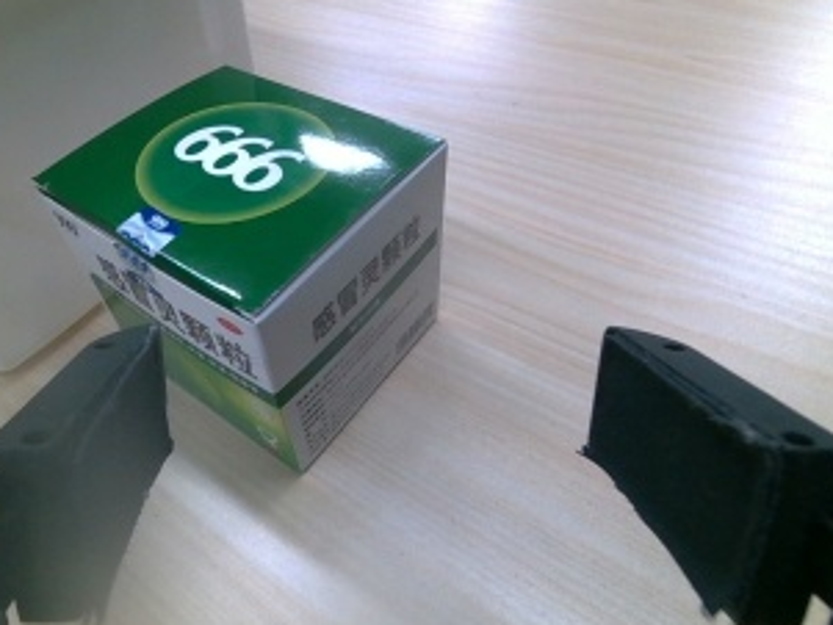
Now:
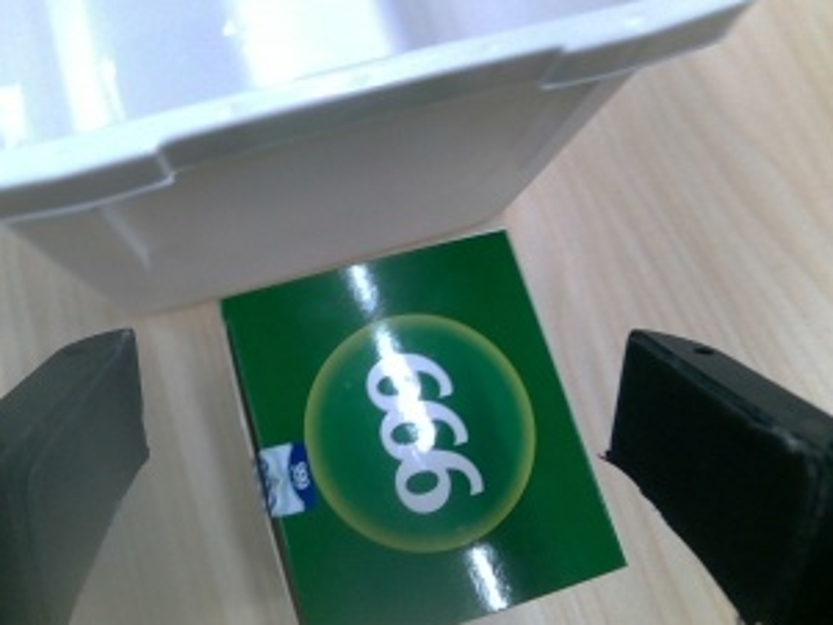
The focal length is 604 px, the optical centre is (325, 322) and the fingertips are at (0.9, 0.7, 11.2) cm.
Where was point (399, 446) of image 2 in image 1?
[225, 168]
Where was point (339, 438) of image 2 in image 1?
[174, 188]
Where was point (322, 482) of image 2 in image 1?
[178, 215]
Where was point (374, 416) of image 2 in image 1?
[193, 165]
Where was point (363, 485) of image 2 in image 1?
[212, 198]
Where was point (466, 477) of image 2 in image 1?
[289, 158]
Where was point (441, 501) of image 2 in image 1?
[279, 175]
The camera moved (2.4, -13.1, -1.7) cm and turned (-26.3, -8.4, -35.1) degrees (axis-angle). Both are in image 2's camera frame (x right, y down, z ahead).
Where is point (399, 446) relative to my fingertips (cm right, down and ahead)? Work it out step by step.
In image 1: (225, 168)
Lens distortion: small
Corrected for the turn = (225, 168) rotated by (26.3, 8.4, 35.1) degrees = (531, -187)
Disparity in y = -187 - 446 = -633 px
Pixels from centre = -187 - 322 = -509 px
Depth = (focal length · move down - pixels from centre · move ahead) / disparity = (604 · (-13.1) - (-509) · (-1.7)) / (-633) = (-7912.4 - 865.3) / (-633) = -8777.7 / (-633) = 13.9 cm
Right of the camera = (x - centre x) · depth / focal length = (399 - 325) · 13.9 / 604 = 1.7 cm
Down from the camera = (y - centre y) · depth / focal length = (446 - 322) · 13.9 / 604 = 2.9 cm
Offset = (right, down, depth) - fingertips = (1.7, 2.9, 13.9) - (0.9, 0.7, 11.2) = (0.8, 2.2, 2.7) cm
Would the fingertips close on that exact spot? no
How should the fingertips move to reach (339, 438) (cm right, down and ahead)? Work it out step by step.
In image 1: (174, 188)
Lens distortion: small
Corrected for the turn = (174, 188) rotated by (26.3, 8.4, 35.1) degrees = (462, -197)
Disparity in y = -197 - 438 = -635 px
Pixels from centre = -197 - 322 = -519 px
Depth = (focal length · move down - pixels from centre · move ahead) / disparity = (604 · (-13.1) - (-519) · (-1.7)) / (-635) = (-7912.4 - 882.3) / (-635) = -8794.7 / (-635) = 13.8 cm
Right of the camera = (x - centre x) · depth / focal length = (339 - 325) · 13.8 / 604 = 0.3 cm
Down from the camera = (y - centre y) · depth / focal length = (438 - 322) · 13.8 / 604 = 2.7 cm
Offset = (right, down, depth) - fingertips = (0.3, 2.7, 13.8) - (0.9, 0.7, 11.2) = (-0.6, 2.0, 2.6) cm
Would the fingertips close on that exact spot? no
